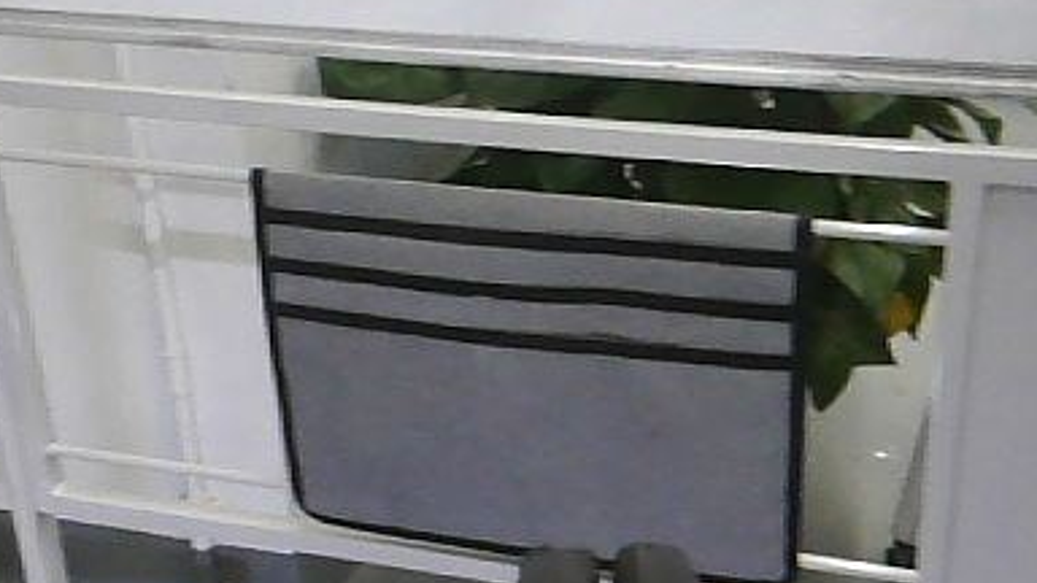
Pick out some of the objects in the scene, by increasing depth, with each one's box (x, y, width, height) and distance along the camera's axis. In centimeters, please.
1. gray fabric panel: [262, 173, 529, 78]; 93.5 cm
2. gray fabric panel: [273, 275, 518, 81]; 93.5 cm
3. gray fabric panel: [267, 224, 527, 81]; 96.0 cm
4. gray fabric panel: [281, 324, 508, 256]; 100.2 cm

